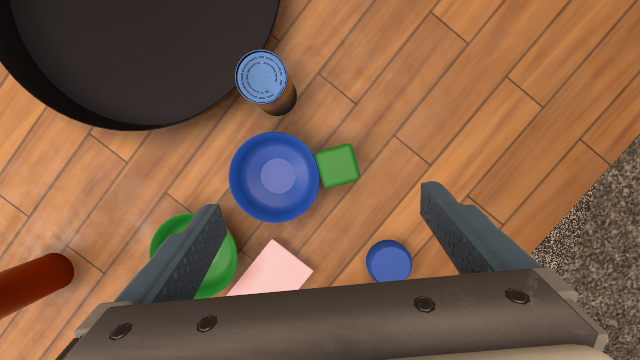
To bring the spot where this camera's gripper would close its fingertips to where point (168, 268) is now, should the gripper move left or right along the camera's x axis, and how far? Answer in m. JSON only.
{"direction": "left", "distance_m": 0.058}

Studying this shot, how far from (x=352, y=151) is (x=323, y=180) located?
60mm

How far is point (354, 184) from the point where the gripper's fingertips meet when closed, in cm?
33.0

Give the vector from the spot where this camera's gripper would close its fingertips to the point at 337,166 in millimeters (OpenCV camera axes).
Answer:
(25, -36, 264)

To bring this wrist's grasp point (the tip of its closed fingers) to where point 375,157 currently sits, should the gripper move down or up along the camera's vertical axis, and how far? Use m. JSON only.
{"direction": "up", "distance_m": 0.054}

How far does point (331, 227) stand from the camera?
1.624ft

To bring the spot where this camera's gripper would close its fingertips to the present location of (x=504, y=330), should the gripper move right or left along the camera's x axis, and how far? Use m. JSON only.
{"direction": "right", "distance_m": 0.036}

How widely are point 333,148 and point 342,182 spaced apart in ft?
0.17

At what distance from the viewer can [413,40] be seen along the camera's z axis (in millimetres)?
464

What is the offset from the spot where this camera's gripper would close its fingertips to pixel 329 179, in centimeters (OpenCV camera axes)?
(1.4, -1.7, 26.6)

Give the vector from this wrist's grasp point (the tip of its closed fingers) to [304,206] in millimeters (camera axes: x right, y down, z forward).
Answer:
(-25, 25, 289)

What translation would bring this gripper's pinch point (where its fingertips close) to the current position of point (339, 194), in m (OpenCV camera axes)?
(0.032, 0.008, 0.326)

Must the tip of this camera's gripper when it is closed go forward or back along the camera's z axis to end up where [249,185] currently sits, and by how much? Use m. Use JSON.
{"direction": "forward", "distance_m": 0.313}

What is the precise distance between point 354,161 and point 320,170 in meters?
0.05

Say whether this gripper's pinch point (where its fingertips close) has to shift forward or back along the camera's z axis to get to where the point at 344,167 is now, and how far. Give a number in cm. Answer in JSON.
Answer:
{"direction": "forward", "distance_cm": 26.4}

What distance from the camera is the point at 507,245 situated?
101mm

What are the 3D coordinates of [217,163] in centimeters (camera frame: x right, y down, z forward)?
(-17.2, -2.8, 48.8)

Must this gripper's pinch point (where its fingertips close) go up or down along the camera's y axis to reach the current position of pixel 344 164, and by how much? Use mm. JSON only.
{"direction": "up", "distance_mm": 39}

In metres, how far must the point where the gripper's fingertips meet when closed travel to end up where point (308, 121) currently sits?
0.34

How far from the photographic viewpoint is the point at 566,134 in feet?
1.55
